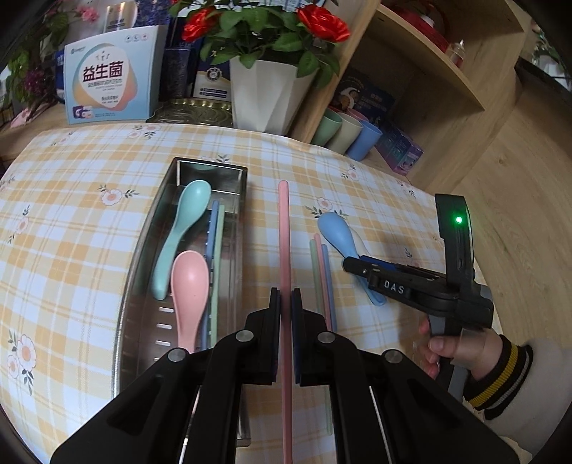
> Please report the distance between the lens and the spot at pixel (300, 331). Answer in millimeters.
It's about 85mm away.
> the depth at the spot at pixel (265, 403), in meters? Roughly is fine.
About 0.15m.
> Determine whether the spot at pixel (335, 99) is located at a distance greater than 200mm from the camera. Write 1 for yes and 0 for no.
1
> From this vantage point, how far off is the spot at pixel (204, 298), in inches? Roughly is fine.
It's roughly 7in from the lens.
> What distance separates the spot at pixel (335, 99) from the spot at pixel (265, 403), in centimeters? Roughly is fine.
Approximately 67cm.
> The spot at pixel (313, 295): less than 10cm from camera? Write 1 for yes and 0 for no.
0
